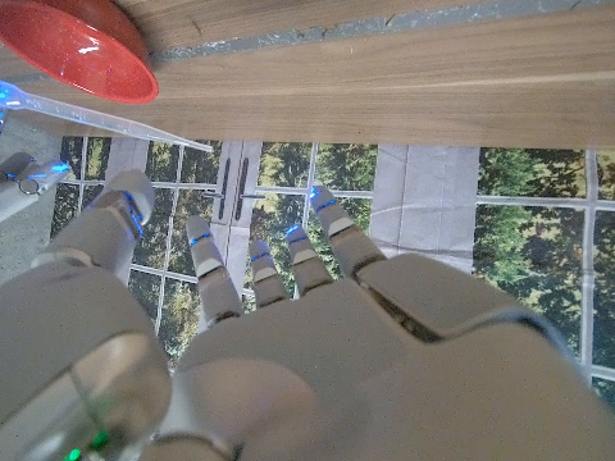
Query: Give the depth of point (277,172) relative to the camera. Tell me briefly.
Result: Measured from the camera, point (277,172) is 22.8 inches away.
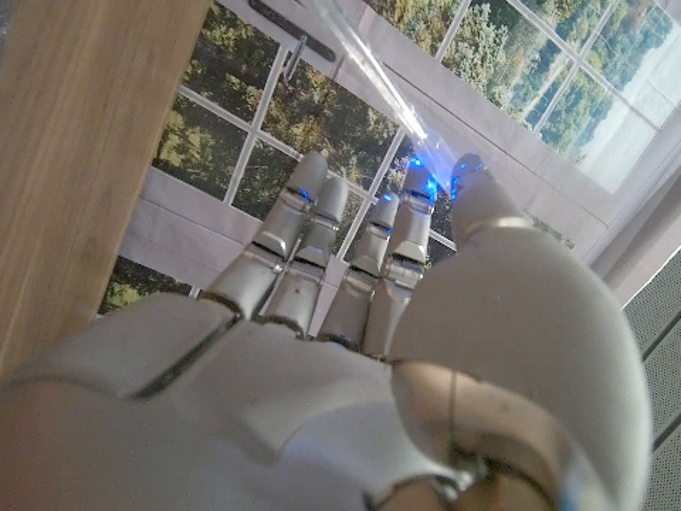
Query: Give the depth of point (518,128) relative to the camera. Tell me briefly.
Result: Measured from the camera, point (518,128) is 19.3 inches away.
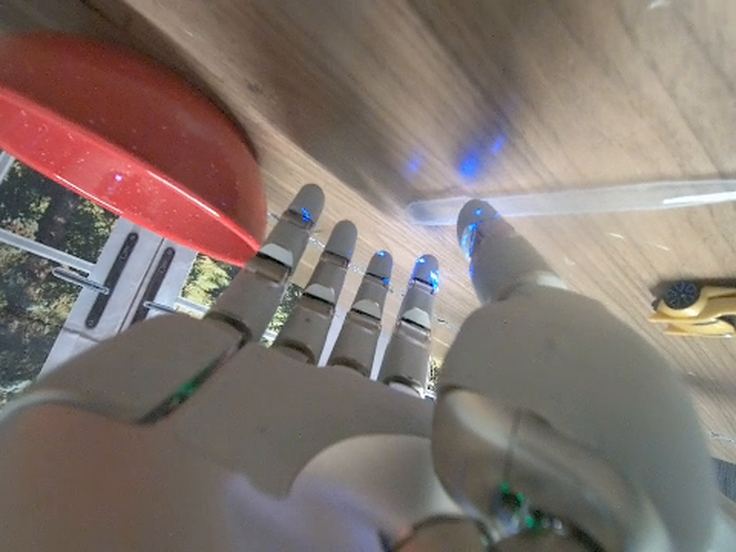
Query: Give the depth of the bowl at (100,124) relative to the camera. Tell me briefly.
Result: Measured from the camera, the bowl at (100,124) is 4.9 inches away.
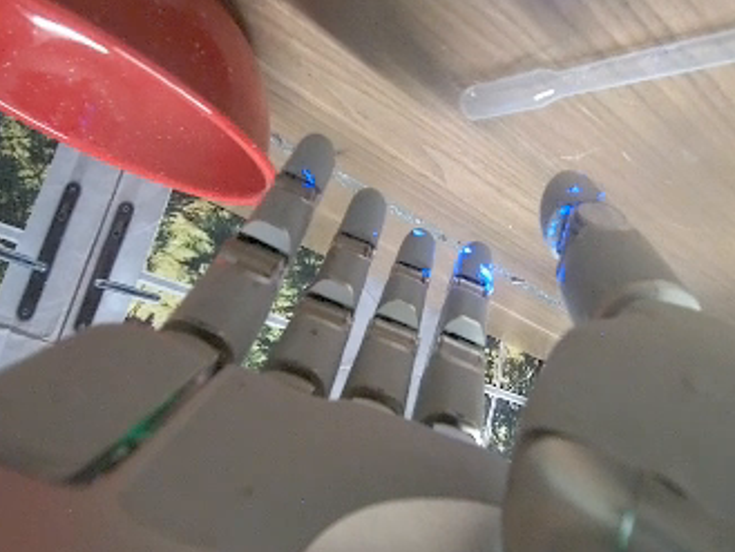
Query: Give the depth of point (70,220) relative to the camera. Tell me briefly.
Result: Measured from the camera, point (70,220) is 19.9 inches away.
